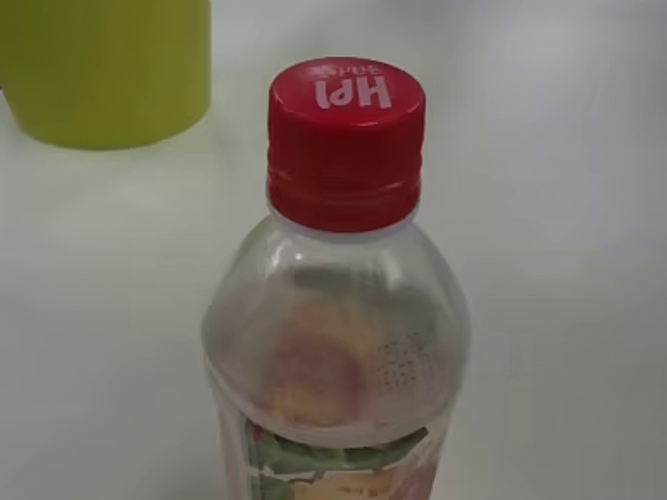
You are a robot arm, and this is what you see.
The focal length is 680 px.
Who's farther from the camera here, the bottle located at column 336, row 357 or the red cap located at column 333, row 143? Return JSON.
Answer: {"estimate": "bottle"}
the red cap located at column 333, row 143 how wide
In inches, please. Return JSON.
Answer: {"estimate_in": 1.1}
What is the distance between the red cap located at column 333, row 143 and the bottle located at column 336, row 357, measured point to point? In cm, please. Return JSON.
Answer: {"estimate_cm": 4.5}
